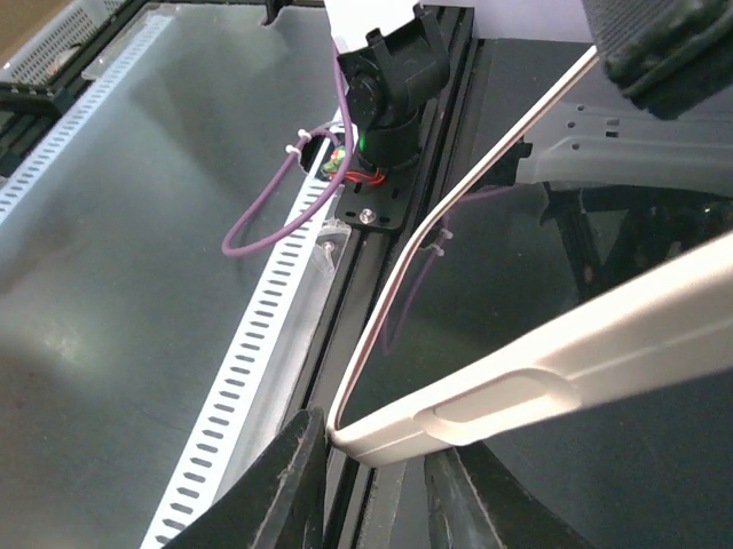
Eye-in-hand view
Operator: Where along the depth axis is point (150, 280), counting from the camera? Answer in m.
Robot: Approximately 0.443 meters.
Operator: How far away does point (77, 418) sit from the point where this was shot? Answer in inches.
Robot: Maybe 14.8 inches.
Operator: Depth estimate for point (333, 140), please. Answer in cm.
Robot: Around 51.7 centimeters.
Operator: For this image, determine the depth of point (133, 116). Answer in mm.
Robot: Depth: 589 millimeters.
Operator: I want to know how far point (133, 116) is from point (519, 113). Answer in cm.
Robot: Around 49.0 centimeters.
